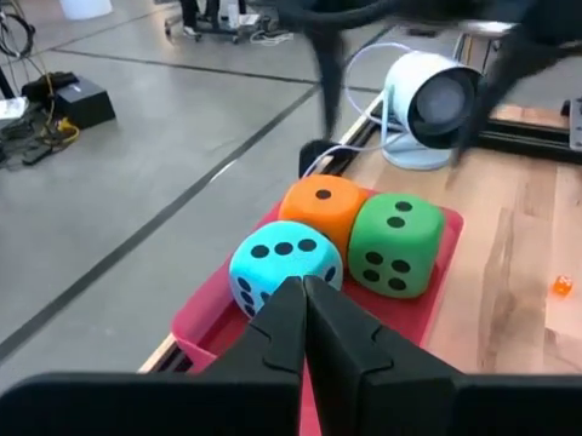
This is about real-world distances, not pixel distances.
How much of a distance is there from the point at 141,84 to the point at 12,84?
1054 millimetres

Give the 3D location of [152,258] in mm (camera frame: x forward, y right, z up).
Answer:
(1712, -620, -181)

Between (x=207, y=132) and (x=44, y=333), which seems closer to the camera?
(x=44, y=333)

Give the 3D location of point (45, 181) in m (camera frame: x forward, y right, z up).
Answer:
(2.289, -1.494, 0.226)

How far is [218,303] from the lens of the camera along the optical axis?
379 millimetres

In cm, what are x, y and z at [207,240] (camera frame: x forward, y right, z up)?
(178.6, -38.4, -10.3)

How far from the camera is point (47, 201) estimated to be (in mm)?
2116

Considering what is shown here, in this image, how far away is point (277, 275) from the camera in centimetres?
33.0

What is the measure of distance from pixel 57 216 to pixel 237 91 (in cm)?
170.9

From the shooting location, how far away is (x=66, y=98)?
275.4 centimetres

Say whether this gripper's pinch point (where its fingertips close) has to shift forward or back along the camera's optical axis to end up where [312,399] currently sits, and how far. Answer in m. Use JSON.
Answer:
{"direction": "forward", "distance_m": 0.216}

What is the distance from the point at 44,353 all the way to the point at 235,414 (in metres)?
1.658

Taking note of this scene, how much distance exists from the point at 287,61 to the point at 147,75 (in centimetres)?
131.1

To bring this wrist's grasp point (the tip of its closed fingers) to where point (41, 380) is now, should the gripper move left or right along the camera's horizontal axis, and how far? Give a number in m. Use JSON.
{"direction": "left", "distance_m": 0.026}

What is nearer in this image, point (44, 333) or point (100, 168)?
point (44, 333)

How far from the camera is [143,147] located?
2.540m

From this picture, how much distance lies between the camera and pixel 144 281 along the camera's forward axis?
160.7 cm

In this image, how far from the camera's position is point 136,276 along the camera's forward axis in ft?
5.367

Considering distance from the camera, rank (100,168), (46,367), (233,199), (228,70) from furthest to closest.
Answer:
(228,70), (100,168), (233,199), (46,367)

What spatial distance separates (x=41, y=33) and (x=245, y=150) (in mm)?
3993

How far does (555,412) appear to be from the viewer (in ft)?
0.122

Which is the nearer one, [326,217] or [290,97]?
[326,217]

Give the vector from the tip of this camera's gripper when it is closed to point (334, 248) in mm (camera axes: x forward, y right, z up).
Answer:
(248, 35, -8)

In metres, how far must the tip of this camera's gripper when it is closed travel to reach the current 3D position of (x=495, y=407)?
0.075

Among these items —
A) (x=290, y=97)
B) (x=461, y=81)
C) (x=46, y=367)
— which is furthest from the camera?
(x=290, y=97)

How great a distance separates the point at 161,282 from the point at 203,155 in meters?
1.038

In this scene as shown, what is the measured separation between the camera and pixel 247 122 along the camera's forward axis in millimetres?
2702
